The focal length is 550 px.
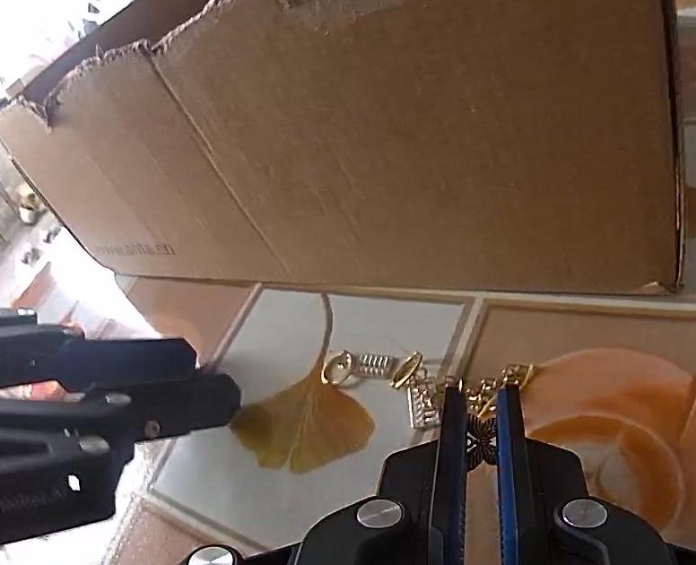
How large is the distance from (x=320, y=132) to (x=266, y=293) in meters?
0.091

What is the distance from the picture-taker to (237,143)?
160 mm

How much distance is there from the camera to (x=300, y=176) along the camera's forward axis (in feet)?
0.523

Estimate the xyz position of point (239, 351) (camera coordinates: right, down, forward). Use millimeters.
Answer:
(-41, 25, 202)

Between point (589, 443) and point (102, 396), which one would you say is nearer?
point (589, 443)

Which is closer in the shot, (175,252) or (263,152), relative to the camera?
(263,152)

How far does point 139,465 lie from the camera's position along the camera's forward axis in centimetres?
18.7

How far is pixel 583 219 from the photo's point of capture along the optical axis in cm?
12.8

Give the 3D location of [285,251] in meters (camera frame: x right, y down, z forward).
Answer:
(-0.022, -0.011, 0.196)

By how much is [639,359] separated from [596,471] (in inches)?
1.31

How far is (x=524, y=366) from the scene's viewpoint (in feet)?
0.471

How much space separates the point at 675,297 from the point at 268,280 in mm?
149

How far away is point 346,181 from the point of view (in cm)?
15.4

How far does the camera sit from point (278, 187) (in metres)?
0.169

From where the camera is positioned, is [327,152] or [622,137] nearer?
[622,137]

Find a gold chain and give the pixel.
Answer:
[489, 385]

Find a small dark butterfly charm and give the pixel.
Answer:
[480, 443]

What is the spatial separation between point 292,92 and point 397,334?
81 mm

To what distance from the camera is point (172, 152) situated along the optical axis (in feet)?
0.581
